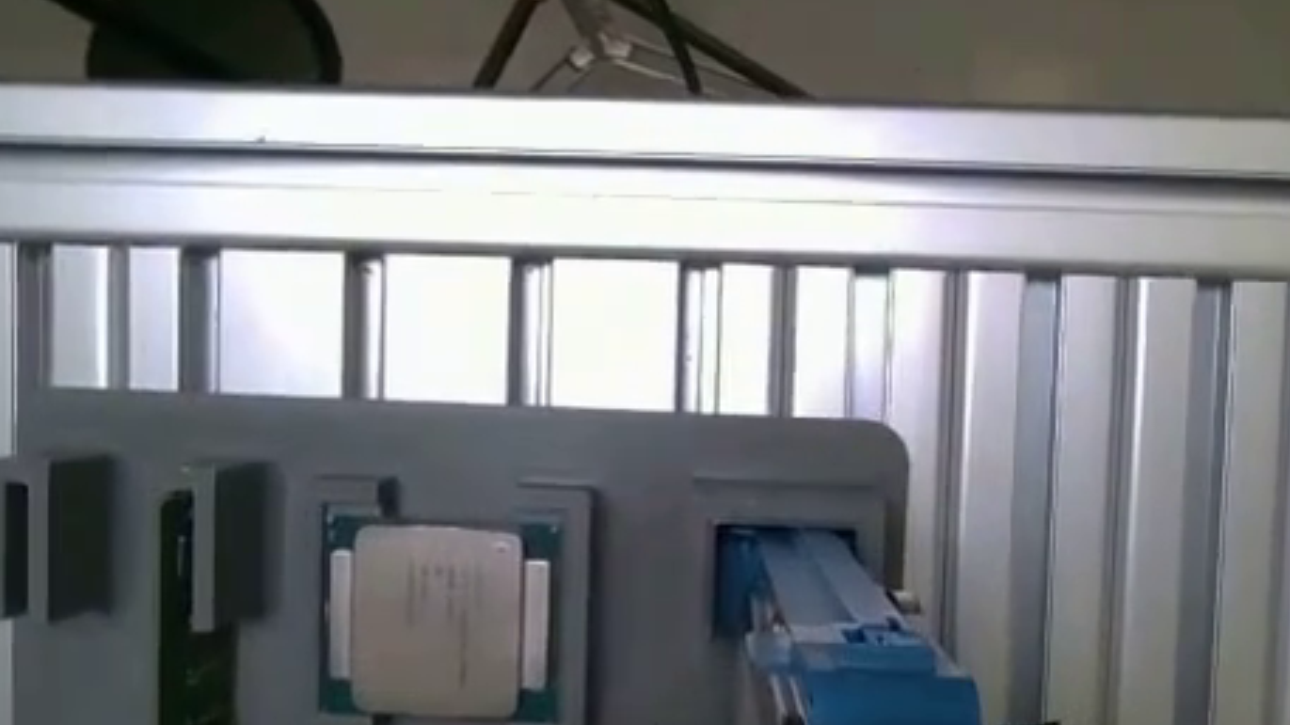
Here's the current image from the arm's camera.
Quick check: is the chip at column 436, row 619 more than 4 inches wide? Return a boolean.
Answer: False
To be horizontally centred in the wrist-camera photo, does the chip at column 436, row 619 need to move right or left?
Answer: Right.
